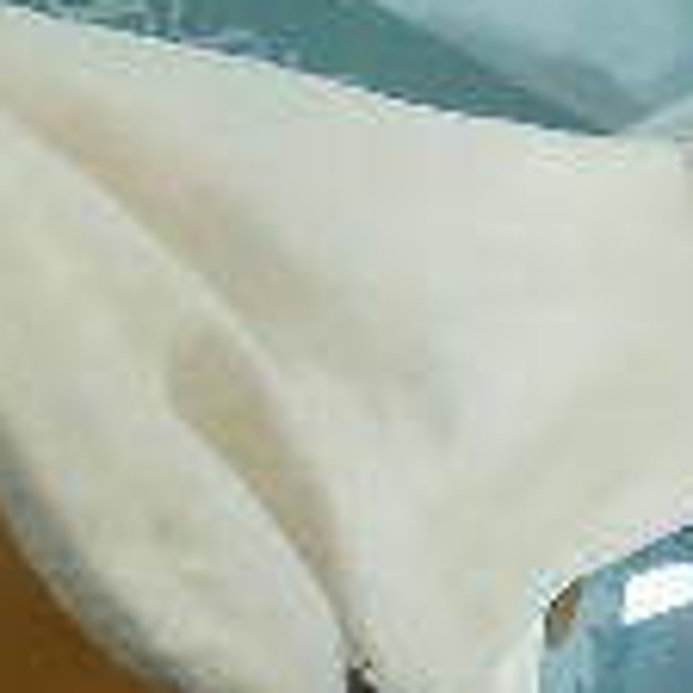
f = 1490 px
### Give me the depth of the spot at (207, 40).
248 millimetres

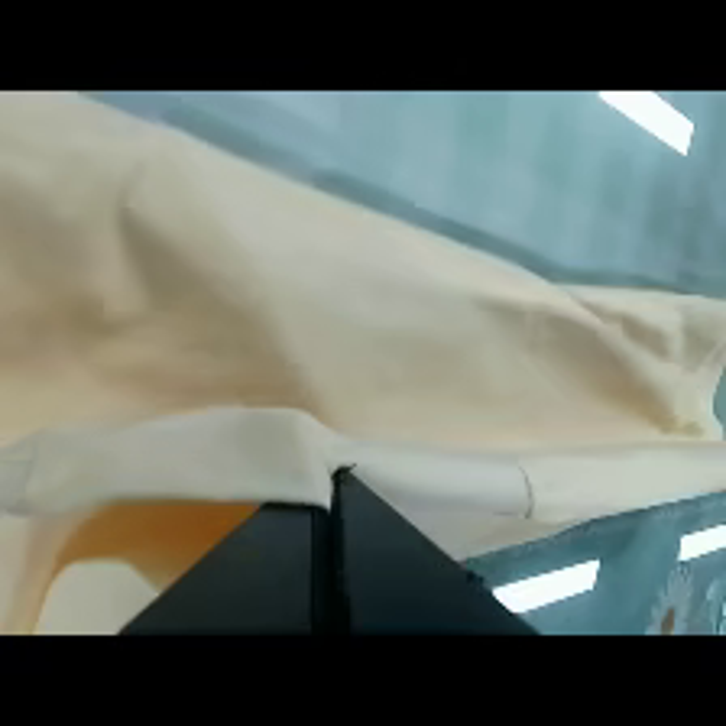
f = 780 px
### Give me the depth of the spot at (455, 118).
365 millimetres

